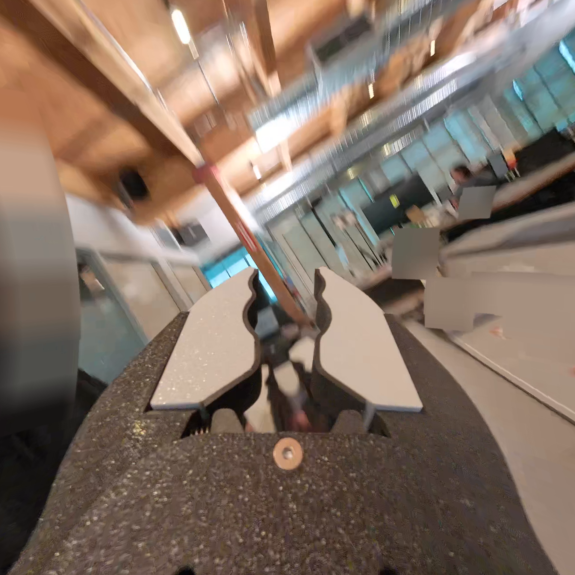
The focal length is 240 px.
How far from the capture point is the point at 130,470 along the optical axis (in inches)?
1.96

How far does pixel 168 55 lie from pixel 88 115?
3.133 feet

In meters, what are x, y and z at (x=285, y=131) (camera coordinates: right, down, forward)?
(-0.023, -1.850, 2.858)

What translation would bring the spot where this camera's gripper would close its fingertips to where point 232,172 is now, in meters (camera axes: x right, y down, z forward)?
(-0.917, -1.924, 3.906)

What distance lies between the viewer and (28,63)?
70.14 inches

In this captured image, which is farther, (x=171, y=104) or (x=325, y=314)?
(x=171, y=104)

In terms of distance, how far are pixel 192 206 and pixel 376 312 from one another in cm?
462.9

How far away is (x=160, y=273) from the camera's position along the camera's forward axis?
3.506 metres

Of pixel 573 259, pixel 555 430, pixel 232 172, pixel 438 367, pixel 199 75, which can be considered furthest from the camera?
pixel 232 172

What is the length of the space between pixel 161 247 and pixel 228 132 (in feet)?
6.364

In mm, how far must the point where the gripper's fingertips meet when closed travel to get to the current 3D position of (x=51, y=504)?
119

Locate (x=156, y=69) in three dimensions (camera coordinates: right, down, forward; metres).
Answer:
(-1.245, -2.069, 2.287)

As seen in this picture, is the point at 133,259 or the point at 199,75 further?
the point at 133,259

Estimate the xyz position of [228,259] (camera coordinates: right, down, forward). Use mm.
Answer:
(-1223, -582, 4963)

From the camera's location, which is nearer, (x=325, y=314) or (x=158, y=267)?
(x=325, y=314)

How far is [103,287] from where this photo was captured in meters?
2.558

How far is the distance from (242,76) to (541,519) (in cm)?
388.2

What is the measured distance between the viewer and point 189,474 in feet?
0.152

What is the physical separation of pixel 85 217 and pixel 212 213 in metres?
2.146

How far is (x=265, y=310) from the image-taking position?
27.3cm

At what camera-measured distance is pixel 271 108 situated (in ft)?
8.335

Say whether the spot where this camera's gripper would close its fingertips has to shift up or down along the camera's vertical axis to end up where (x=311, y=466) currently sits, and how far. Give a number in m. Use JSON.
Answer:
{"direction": "down", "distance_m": 0.045}

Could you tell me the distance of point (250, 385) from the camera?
0.233 feet

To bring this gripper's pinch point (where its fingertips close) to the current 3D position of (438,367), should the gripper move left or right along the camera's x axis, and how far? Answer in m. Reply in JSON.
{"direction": "right", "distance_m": 0.046}

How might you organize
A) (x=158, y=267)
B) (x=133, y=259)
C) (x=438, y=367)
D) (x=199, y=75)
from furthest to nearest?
(x=158, y=267), (x=133, y=259), (x=199, y=75), (x=438, y=367)

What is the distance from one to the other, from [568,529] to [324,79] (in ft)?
10.545

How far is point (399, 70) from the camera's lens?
4292 mm
